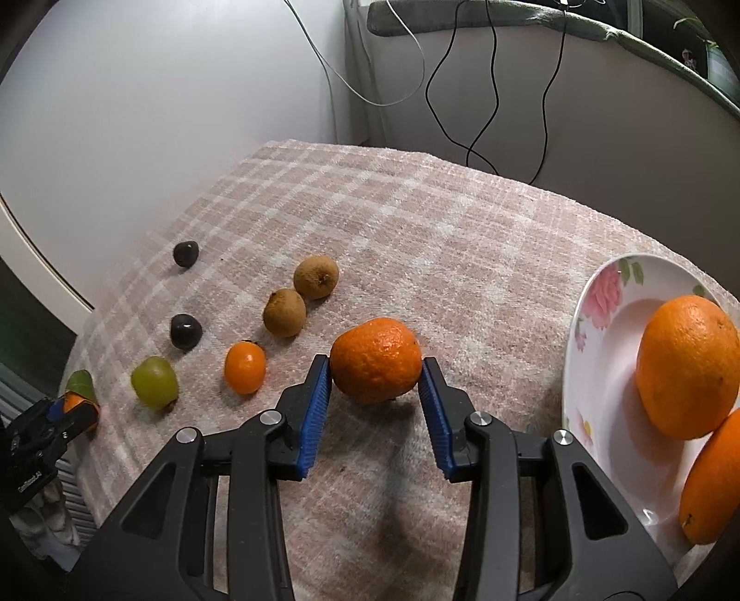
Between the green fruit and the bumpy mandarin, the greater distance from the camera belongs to the green fruit.
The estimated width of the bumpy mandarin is 38 millimetres.
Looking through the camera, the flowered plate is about 109 millimetres away.
